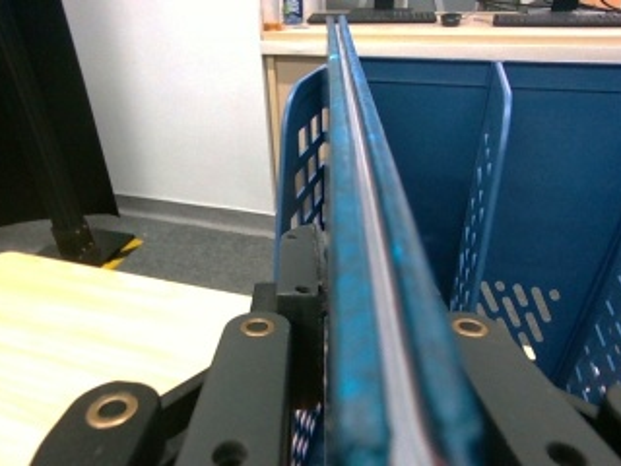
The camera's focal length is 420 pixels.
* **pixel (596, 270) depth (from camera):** 249 mm
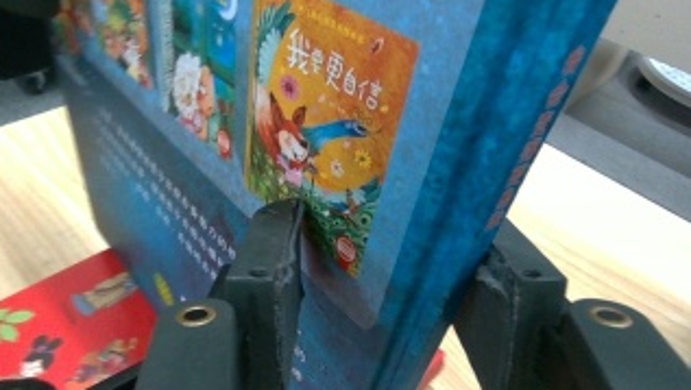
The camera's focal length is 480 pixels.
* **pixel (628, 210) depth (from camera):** 400 mm
